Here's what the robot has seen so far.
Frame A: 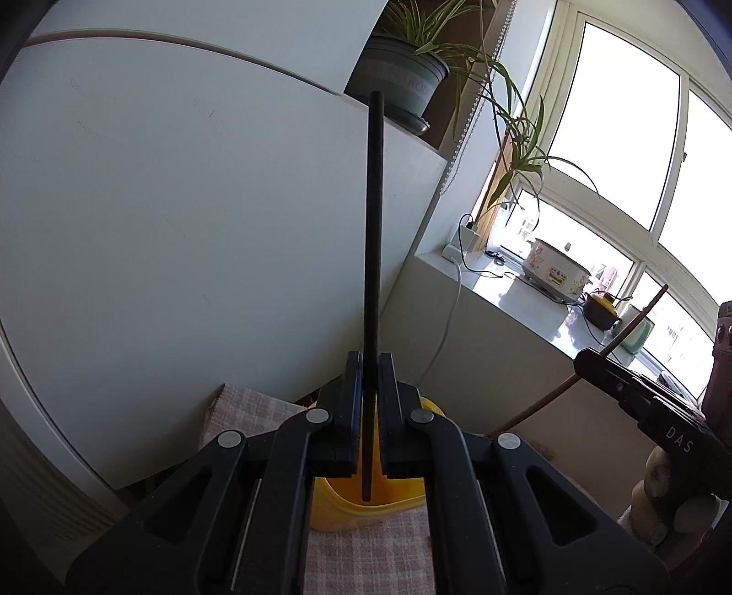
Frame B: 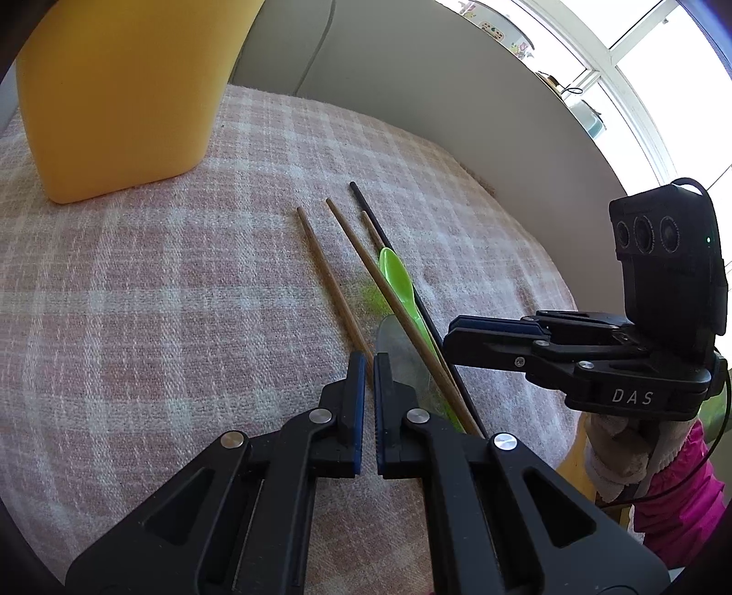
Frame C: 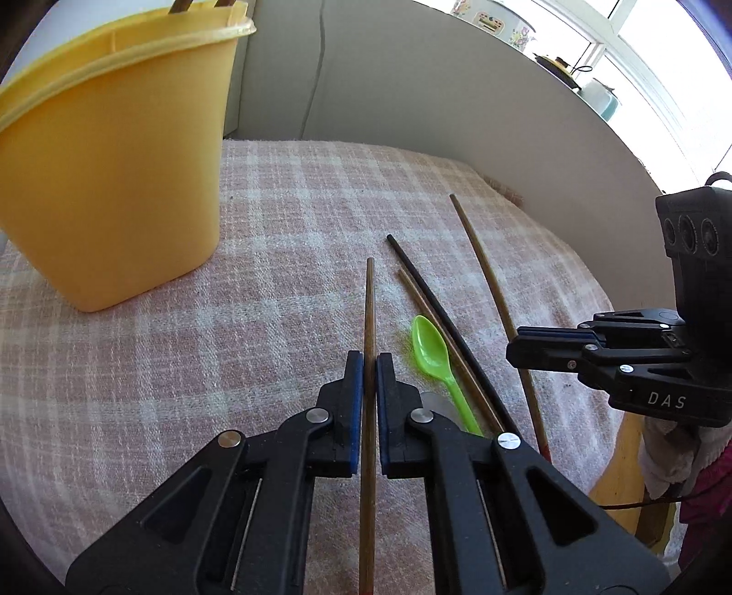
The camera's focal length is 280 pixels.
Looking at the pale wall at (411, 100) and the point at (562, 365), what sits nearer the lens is the point at (562, 365).
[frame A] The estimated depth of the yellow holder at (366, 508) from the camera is 0.15 metres.
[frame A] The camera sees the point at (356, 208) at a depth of 0.35 metres.
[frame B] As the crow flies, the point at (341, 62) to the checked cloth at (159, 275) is 0.41 metres.
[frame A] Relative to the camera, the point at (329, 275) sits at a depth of 0.39 metres.
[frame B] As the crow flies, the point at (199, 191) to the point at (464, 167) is 0.39 metres.
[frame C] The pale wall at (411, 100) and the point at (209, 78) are 0.34 metres apart.
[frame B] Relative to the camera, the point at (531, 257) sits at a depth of 0.30 metres.
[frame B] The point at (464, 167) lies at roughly 0.40 metres from the camera.
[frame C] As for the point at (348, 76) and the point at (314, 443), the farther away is the point at (348, 76).
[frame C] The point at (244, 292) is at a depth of 0.15 metres.
